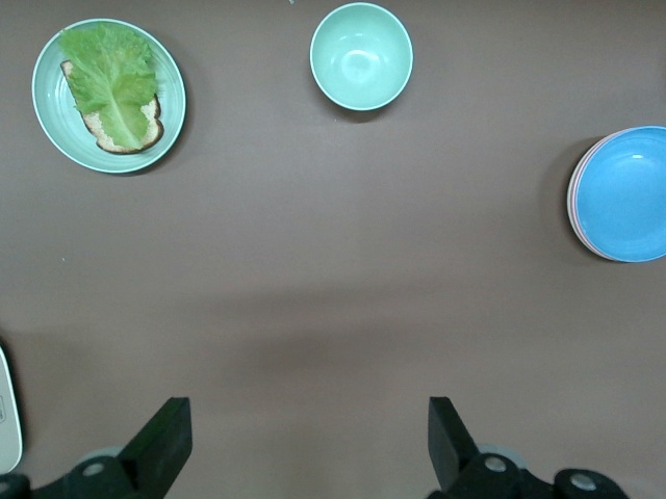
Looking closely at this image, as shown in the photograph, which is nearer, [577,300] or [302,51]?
[302,51]

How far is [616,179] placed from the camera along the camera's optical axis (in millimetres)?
604

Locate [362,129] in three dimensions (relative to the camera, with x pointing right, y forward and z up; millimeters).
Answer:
(38, 584, 181)

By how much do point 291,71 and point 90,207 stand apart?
1.148ft

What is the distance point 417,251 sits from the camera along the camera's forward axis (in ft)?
2.009

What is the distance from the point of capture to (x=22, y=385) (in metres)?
0.607

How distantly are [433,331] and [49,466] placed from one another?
637 millimetres

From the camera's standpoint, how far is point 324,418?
64.0cm

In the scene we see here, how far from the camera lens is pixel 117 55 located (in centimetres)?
52.3

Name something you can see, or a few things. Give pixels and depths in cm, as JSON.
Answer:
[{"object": "pink plate", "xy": [571, 199], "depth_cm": 59.2}, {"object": "blue plate", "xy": [624, 194], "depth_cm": 60.8}]

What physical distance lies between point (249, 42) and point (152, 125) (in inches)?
6.99

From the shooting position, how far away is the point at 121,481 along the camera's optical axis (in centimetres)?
9.8

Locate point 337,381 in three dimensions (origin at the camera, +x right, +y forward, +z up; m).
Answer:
(0.002, 0.632, -0.200)

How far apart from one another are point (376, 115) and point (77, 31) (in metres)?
0.407

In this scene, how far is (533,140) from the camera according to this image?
0.599 m

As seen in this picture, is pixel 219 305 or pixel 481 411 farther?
pixel 481 411

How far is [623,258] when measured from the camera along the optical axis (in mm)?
604
